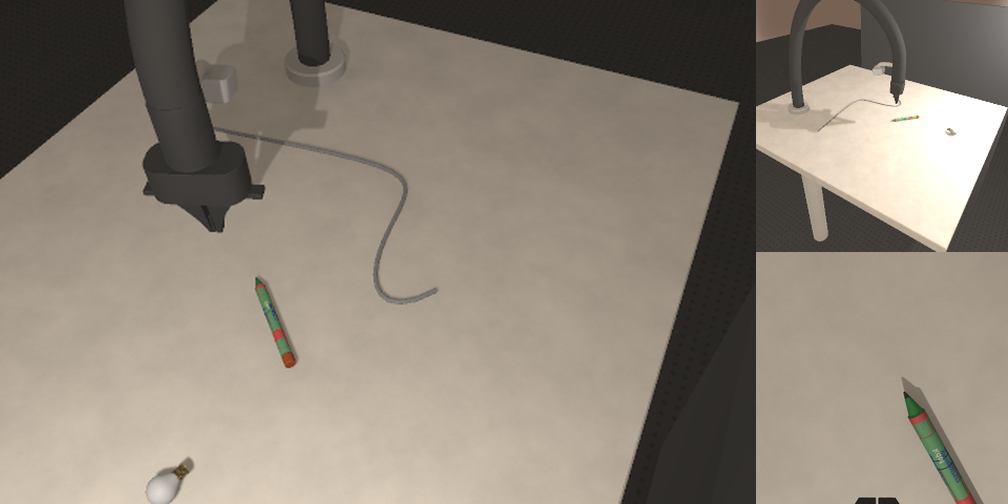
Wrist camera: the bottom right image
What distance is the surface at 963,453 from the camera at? Around 22.8 cm.
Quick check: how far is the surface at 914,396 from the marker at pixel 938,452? Around 3.9 cm.
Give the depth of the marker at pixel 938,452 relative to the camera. Around 21.4 cm.
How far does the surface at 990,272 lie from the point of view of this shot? Around 20.5 cm.
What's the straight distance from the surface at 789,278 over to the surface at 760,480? Around 13.9 cm.
